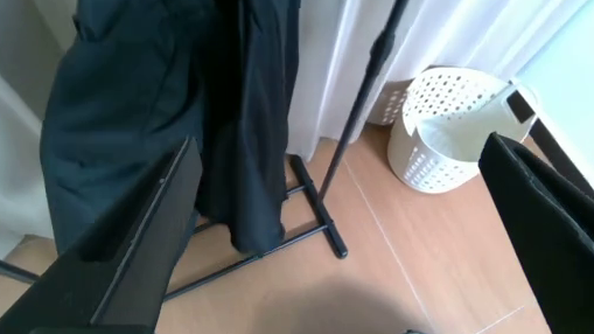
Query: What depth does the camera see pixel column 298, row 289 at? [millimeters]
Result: 1226
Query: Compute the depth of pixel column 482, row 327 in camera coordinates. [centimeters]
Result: 121.4
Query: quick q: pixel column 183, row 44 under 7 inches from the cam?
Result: nope
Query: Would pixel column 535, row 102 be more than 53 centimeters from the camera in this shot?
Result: yep
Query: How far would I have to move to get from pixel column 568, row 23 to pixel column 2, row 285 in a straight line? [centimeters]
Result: 202.0
